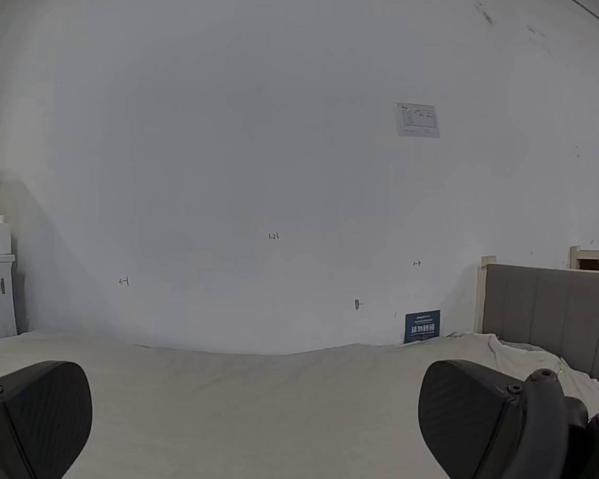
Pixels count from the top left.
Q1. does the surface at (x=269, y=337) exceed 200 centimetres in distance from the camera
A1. No.

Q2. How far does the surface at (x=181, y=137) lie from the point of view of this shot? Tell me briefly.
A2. Close to 113.3 centimetres.

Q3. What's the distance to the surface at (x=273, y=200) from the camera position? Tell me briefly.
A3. Somewhere near 116.7 centimetres.

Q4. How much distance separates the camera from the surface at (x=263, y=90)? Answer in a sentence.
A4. The surface at (x=263, y=90) sits about 116.5 centimetres away.

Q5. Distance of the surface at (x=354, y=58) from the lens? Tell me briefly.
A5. Roughly 120.3 centimetres.

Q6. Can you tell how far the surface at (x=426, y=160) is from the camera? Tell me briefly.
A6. Approximately 122.9 centimetres.

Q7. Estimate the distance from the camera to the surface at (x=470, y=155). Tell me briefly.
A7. 125.1 centimetres, roughly.

